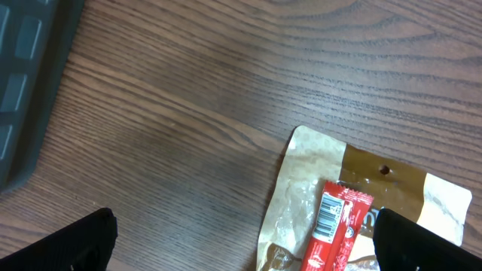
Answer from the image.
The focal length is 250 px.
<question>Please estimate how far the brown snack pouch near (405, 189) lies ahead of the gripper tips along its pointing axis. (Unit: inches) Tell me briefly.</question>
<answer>About 3.2 inches along the axis.</answer>
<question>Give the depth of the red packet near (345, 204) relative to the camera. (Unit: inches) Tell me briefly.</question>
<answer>Around 6.7 inches.</answer>
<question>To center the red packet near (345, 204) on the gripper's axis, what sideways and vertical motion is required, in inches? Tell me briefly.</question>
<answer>Move the gripper 2.9 inches right and 1.8 inches down.</answer>
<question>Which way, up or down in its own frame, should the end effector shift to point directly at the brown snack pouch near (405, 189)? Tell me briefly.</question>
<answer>The gripper should go down.</answer>
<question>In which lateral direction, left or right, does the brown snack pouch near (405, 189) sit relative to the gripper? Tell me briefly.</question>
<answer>Right, I think.</answer>
